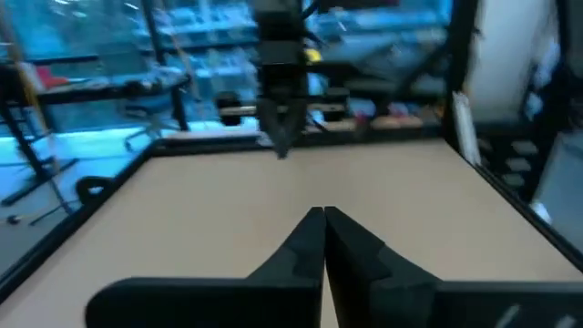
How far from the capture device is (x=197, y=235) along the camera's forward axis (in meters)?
0.466

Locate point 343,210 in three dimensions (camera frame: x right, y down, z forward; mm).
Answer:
(83, 72, 494)

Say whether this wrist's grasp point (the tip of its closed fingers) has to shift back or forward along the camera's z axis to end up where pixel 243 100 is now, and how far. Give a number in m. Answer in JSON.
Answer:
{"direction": "forward", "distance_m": 0.284}

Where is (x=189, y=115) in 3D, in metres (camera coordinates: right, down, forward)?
(-0.880, -0.437, 2.486)

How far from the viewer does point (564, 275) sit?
13.73 inches

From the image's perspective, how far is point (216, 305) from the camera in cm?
3.5

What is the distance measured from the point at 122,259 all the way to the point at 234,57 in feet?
10.571

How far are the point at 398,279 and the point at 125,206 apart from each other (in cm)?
60.5

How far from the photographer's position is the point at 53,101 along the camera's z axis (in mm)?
1934

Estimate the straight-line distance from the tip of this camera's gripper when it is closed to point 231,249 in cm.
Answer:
35.4

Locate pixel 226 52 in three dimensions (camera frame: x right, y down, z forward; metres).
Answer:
(-0.760, -1.286, 3.298)

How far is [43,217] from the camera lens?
2113 millimetres

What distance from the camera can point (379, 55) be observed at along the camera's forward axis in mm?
1137

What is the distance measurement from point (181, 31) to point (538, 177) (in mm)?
3462

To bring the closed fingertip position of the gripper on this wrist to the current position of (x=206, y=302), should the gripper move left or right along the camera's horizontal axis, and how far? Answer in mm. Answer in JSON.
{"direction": "left", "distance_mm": 21}

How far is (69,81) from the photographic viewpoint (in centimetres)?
217.6

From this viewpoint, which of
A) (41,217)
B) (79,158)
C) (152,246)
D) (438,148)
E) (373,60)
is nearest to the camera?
(152,246)

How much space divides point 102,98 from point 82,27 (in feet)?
6.337

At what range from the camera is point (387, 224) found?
453 millimetres

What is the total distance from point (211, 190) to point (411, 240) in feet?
1.217

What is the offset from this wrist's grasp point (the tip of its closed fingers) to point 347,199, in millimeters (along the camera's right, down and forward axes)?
(83, 39, 407)

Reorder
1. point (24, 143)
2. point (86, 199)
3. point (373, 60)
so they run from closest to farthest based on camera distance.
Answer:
point (86, 199)
point (373, 60)
point (24, 143)

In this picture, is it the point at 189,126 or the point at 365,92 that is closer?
the point at 365,92

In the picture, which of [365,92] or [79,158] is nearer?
[365,92]

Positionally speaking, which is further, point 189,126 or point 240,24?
point 240,24

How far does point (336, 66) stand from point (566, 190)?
1.804m

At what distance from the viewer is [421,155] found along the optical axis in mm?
642
